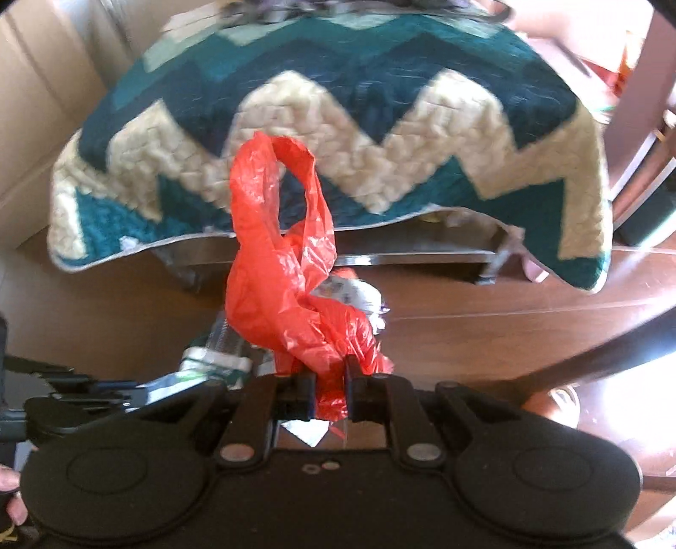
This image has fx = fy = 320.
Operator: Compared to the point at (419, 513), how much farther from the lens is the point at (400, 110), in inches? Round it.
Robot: around 7 in
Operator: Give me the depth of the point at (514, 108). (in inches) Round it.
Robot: around 8 in
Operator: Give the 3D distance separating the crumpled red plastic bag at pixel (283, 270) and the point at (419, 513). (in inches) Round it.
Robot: around 4 in
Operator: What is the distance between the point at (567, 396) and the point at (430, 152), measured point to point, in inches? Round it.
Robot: around 17 in
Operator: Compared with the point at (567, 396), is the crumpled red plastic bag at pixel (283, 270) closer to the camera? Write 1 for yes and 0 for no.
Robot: 1
